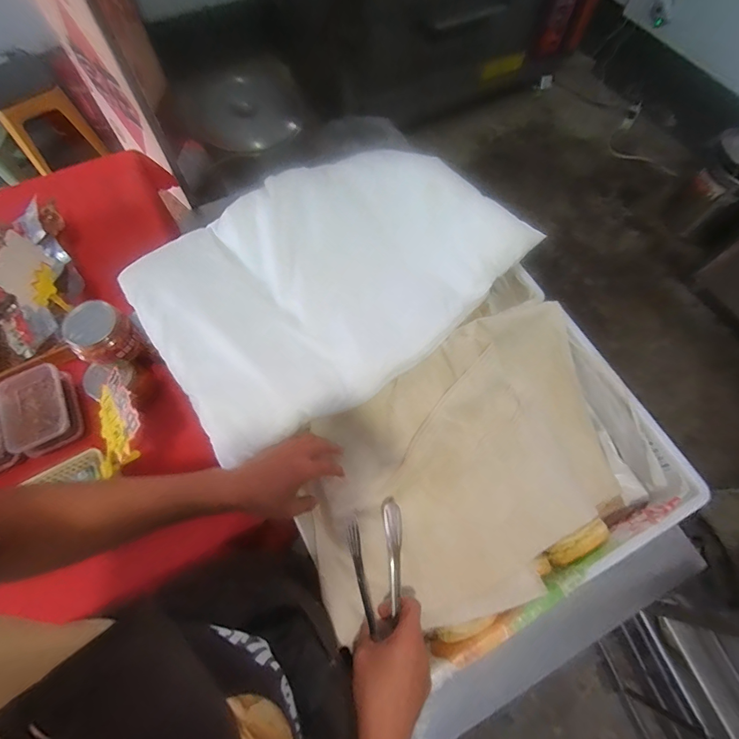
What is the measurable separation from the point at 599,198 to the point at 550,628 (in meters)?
2.238

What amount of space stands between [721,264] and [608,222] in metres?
0.542

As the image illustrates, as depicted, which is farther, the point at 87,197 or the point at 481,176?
the point at 481,176

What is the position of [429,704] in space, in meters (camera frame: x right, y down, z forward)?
(0.092, 0.516, 0.604)

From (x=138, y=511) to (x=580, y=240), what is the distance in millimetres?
2244

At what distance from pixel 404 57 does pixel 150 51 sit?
131.4 cm

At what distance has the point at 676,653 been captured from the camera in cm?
97.3

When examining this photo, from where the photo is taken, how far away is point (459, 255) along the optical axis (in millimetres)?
764

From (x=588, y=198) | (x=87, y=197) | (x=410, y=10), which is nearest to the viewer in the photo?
(x=87, y=197)

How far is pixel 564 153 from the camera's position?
2067 millimetres

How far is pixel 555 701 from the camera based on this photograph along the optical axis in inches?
51.64

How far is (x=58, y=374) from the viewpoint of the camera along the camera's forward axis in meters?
0.846

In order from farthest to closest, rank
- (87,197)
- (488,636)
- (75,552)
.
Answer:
(87,197), (488,636), (75,552)

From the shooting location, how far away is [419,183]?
0.807 meters

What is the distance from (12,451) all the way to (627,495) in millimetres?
1173

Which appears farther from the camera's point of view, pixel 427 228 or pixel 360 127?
pixel 360 127

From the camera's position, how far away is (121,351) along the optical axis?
0.790m

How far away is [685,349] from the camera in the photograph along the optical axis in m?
1.841

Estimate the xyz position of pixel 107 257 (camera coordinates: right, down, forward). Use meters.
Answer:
(-0.786, -0.337, 1.176)

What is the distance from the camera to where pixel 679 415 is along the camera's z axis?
178.8cm

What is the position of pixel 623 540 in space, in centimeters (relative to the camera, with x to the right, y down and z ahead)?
(38.5, 25.9, 59.5)

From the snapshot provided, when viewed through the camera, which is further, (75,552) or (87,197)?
(87,197)

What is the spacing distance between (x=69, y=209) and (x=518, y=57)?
2.365 metres
